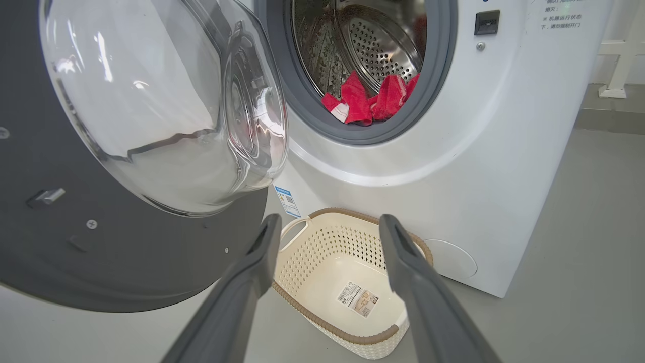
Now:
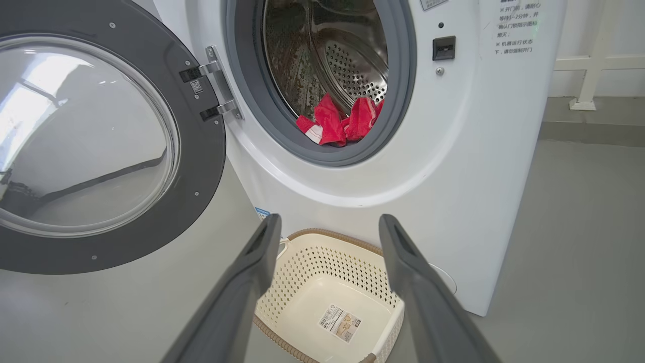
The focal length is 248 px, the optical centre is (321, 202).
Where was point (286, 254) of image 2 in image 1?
[306, 232]
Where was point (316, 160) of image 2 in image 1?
[341, 138]
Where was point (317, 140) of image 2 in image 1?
[343, 118]
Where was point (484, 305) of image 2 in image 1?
[503, 288]
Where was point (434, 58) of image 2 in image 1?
[476, 33]
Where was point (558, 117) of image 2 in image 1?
[586, 104]
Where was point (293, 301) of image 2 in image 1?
[312, 277]
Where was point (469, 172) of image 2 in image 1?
[503, 152]
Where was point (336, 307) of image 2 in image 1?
[354, 284]
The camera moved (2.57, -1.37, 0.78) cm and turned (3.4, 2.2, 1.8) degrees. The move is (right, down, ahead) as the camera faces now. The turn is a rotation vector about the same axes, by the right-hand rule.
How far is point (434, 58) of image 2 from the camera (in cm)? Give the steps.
Match in image 1: (476, 33)
Lens distortion: too large to triangulate
Depth by eye ≈ 25.0 cm
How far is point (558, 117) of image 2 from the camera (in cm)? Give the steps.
Match in image 1: (586, 104)
Lens distortion: too large to triangulate
Depth by eye ≈ 80.8 cm
